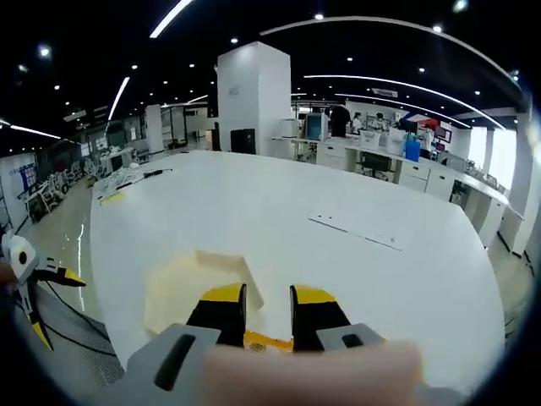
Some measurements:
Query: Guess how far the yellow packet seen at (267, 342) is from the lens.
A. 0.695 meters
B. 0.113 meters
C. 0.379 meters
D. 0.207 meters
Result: D
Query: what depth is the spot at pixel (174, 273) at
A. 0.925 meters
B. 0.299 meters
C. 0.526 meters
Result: B
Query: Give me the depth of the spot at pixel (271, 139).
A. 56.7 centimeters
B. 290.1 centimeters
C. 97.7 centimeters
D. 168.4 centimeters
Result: B
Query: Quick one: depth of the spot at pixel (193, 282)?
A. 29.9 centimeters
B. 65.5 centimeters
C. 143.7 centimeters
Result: A
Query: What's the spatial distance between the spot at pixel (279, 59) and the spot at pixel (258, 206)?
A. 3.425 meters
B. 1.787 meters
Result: A
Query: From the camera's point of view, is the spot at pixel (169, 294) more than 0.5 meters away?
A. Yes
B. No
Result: B
